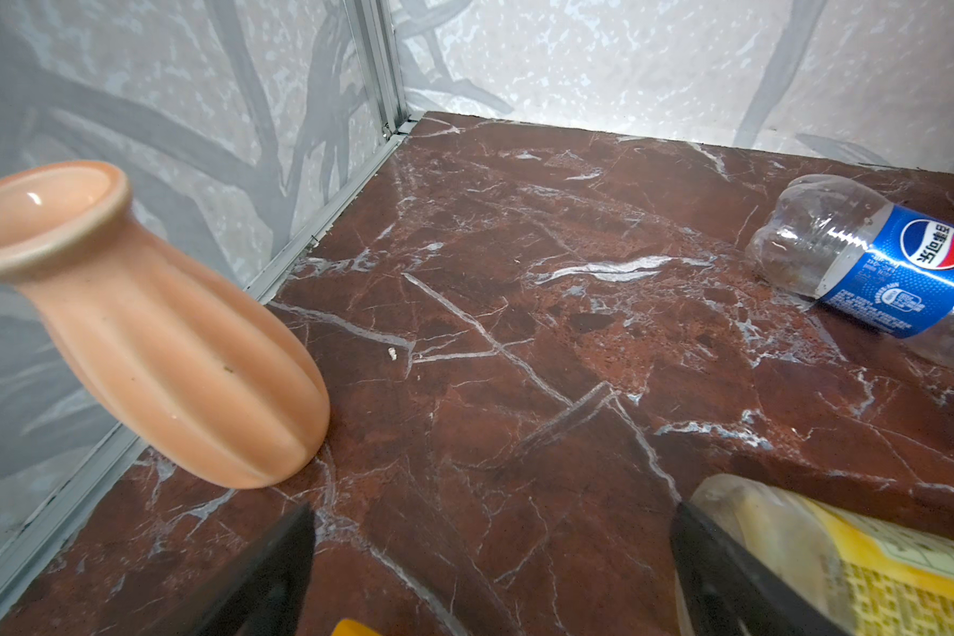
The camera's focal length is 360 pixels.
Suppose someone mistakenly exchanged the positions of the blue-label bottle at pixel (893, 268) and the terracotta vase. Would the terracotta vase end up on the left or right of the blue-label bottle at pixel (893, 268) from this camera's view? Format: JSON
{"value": "right"}
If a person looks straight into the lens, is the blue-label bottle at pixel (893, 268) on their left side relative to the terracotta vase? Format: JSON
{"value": "yes"}
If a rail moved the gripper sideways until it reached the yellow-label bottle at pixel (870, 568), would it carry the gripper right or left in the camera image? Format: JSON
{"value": "right"}
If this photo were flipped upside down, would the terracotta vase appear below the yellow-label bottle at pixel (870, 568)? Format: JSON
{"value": "yes"}
